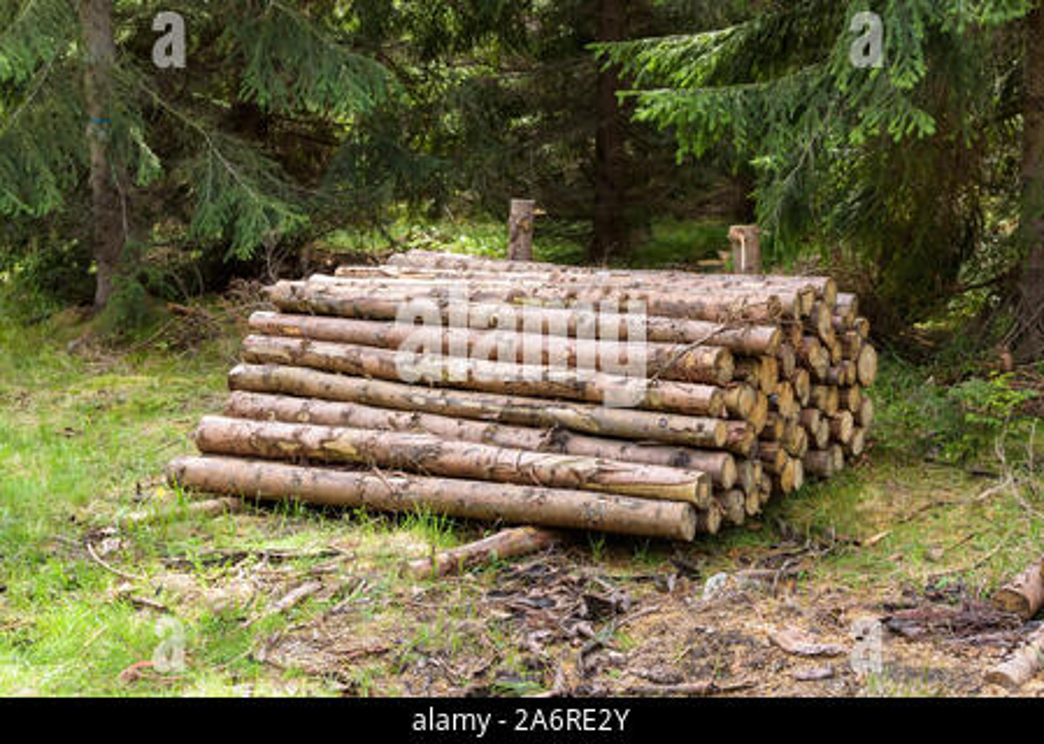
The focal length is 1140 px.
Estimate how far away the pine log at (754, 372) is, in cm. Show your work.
Edge pixels: (734, 374), (779, 374)
True size ≈ 27.4 cm
Size in pixels = 779 - 734 = 45 px
Depth = focal length · true size / size in pixels = 1140 · 27.4 / 45 = 694.1 cm
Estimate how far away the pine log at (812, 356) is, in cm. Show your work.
Edge pixels: (800, 342), (828, 371)
True size ≈ 25.8 cm
Size in pixels = √((828 - 800)² + (371 - 342)²) = 40 px
Depth = focal length · true size / size in pixels = 1140 · 25.8 / 40 = 735.3 cm
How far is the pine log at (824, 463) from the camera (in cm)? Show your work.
Edge pixels: (803, 460), (844, 460)
True size ≈ 28.1 cm
Size in pixels = 844 - 803 = 41 px
Depth = focal length · true size / size in pixels = 1140 · 28.1 / 41 = 781.3 cm
